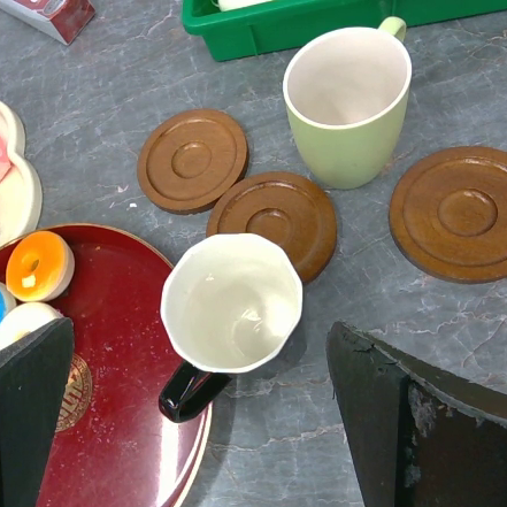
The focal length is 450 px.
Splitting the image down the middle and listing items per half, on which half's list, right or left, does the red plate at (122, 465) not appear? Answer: right
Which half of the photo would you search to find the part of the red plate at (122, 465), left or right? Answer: left
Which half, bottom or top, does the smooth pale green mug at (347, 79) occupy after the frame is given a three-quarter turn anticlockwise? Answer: bottom
